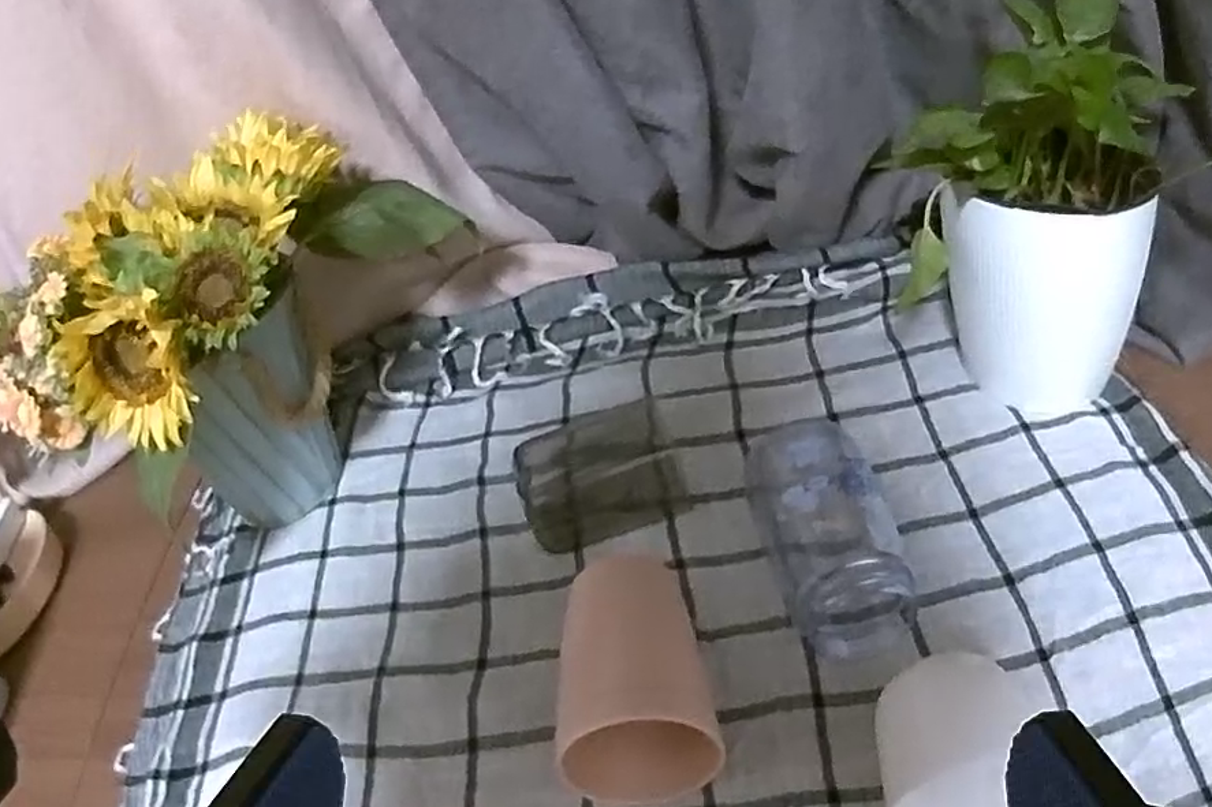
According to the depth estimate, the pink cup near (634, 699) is 13.5 in from the camera.
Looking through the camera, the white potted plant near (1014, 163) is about 17.3 in away.
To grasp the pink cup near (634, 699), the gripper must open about 2.6 in.
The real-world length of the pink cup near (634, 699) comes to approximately 4.8 in.
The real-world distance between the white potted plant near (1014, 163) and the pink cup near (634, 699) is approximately 14.4 in.
